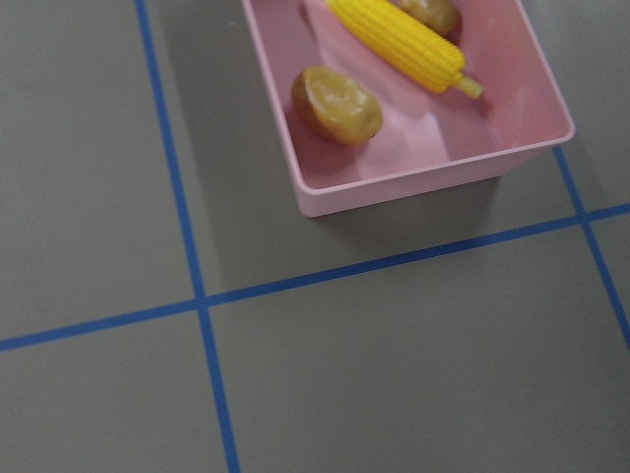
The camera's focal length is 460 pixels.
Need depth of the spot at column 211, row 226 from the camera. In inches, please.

17.4 inches

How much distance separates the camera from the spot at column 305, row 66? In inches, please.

19.3 inches

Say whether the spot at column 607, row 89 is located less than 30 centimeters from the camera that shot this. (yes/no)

no

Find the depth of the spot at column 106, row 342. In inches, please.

16.1 inches

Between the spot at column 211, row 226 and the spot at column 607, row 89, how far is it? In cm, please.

46.8 centimeters

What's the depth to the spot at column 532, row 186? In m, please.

0.483 meters

